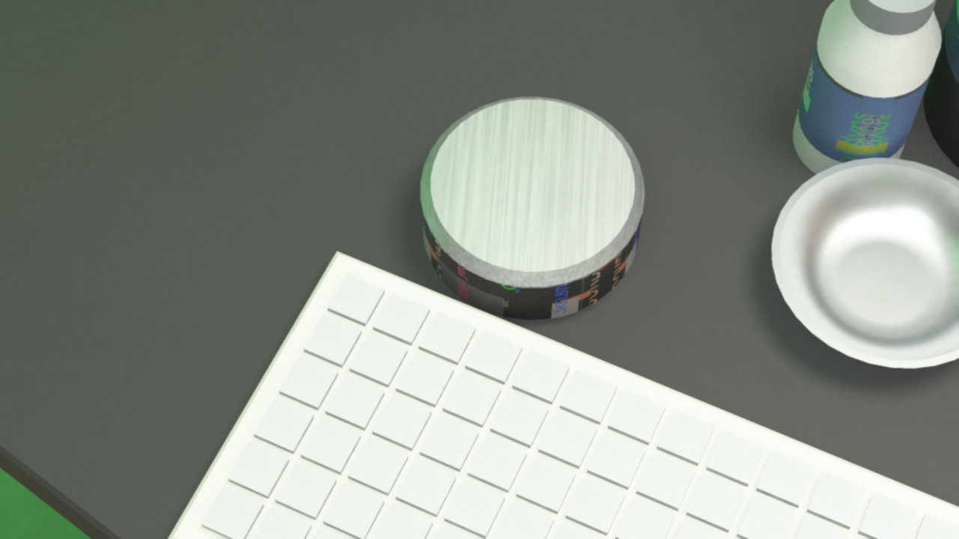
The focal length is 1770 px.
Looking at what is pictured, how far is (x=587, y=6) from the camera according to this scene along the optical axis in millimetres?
750

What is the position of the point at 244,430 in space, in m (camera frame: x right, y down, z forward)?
(-0.085, 0.058, 0.638)

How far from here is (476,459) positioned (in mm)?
629

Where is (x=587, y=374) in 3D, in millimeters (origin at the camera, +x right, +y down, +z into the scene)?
(39, 38, 646)

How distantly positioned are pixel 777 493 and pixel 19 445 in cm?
27.7

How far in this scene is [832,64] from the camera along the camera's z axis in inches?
25.68

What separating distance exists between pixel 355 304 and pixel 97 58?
0.17m

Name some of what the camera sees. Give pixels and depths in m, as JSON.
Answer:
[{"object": "can", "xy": [531, 208], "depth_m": 0.660}]

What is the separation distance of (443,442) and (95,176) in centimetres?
18.9

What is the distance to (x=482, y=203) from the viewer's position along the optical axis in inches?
26.01

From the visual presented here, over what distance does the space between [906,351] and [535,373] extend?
14.0 centimetres

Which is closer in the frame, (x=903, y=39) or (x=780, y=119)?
(x=903, y=39)

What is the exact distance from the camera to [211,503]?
0.62 meters

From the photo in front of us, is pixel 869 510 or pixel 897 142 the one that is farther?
pixel 897 142

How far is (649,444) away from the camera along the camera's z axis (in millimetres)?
635

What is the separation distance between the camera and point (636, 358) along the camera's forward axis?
668 millimetres

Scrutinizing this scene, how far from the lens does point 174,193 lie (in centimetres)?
70.5

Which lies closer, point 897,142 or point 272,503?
point 272,503
